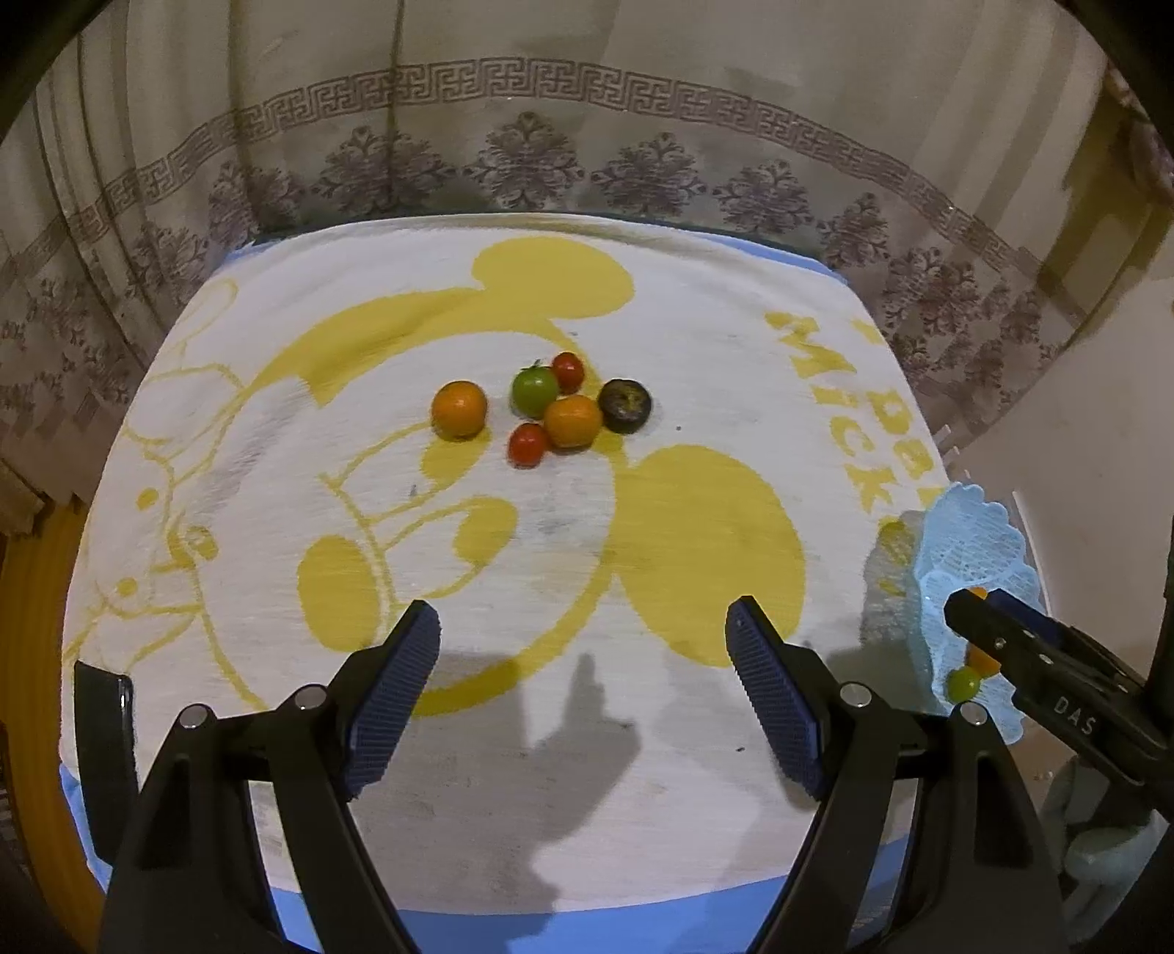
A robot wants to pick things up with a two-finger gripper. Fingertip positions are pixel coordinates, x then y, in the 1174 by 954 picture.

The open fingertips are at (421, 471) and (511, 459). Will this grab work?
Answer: No

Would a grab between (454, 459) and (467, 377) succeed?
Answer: Yes

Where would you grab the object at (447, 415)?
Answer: [[418, 421], [502, 409]]

